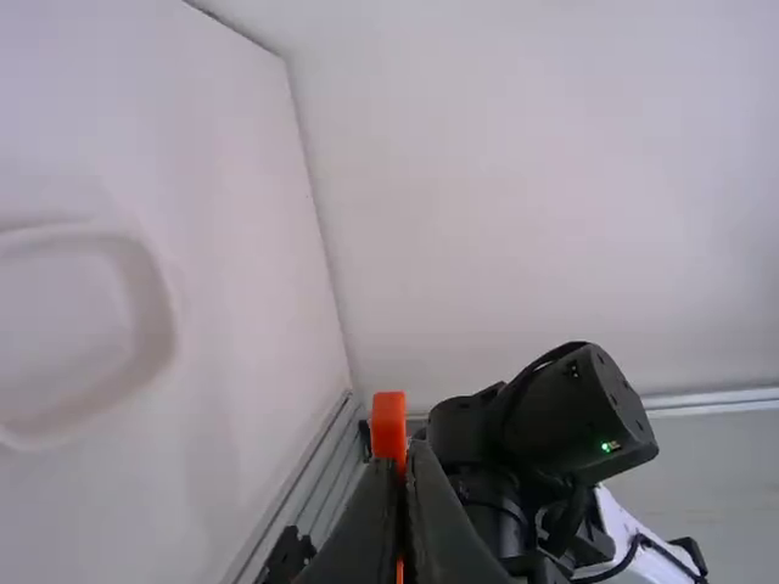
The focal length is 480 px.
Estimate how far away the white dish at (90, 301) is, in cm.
37.6
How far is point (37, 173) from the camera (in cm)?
37.5
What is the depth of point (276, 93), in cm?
87.3
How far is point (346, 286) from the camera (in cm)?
102.7
